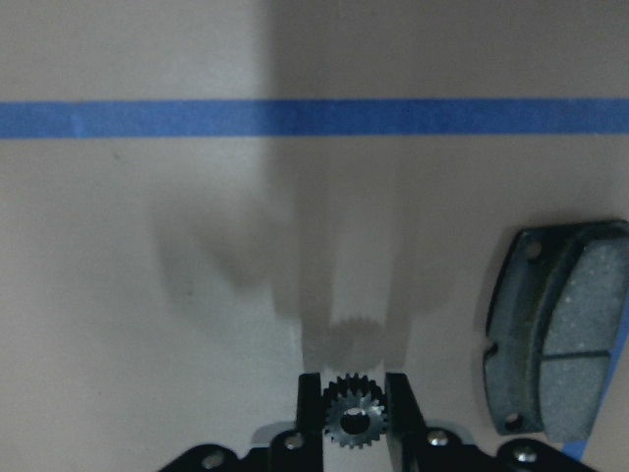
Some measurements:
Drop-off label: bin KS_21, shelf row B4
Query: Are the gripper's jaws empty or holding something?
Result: Holding something
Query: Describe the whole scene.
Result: A black two-fingered gripper holds a small metal toothed gear above a plain pale surface. A strip of blue tape runs straight across the surface, and a dark part resembling a brake pad lies on the right, with more blue tape beside it. Soft shadows fall across the middle.
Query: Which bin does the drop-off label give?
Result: The label gives bin KS_21.
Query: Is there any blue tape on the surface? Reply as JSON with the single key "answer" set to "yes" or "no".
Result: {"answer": "yes"}
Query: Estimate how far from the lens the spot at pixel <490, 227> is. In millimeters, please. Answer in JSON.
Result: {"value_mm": 142}
